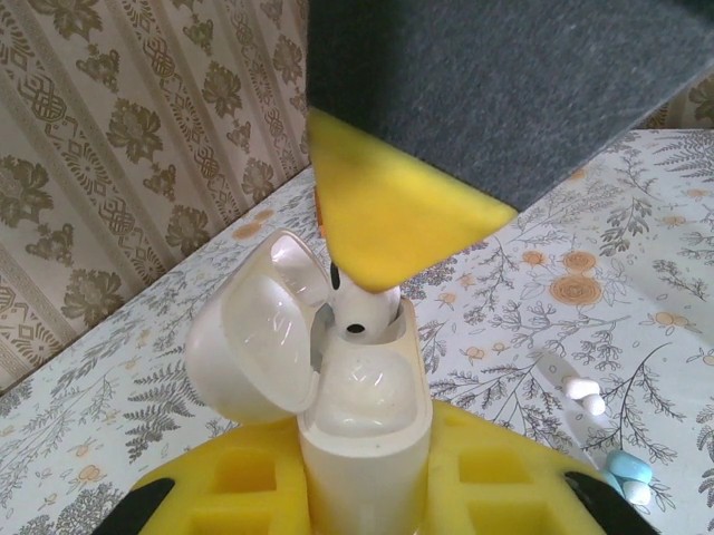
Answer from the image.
| farther object (the spot at pixel [85, 381] | the white charging case at [364, 429]) | spot at pixel [85, 381] |
| line length the white charging case at [364, 429] to the white earbud at [360, 311] (mm) | 31 |
| farther target (the spot at pixel [682, 281], the white earbud at [360, 311]) | spot at pixel [682, 281] |
| 3D dist the spot at pixel [682, 281] to the spot at pixel [85, 381] (mm) | 528 |
| farther of the spot at pixel [259, 204] and the spot at pixel [121, 253] | spot at pixel [259, 204] |
| lens-to-spot at pixel [22, 285] distance (mm) | 432 |
